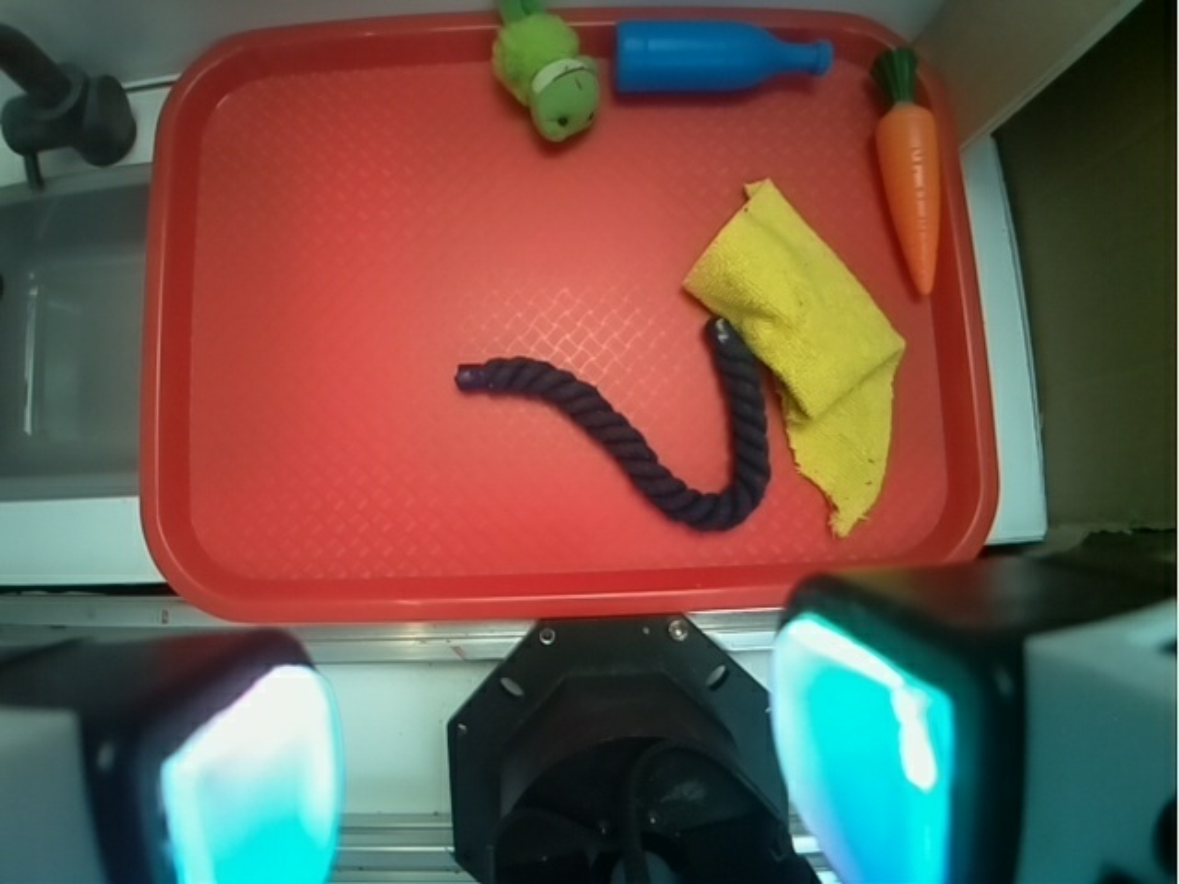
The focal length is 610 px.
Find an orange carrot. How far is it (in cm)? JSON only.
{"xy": [907, 164], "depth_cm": 28.0}
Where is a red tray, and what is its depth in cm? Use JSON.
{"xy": [334, 463], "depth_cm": 28.9}
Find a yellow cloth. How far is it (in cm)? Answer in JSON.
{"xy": [820, 332], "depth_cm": 26.4}
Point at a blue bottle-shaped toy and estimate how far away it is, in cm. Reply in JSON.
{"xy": [719, 56], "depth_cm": 28.1}
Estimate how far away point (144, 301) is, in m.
0.28
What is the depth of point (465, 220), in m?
0.30
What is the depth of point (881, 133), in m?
0.29
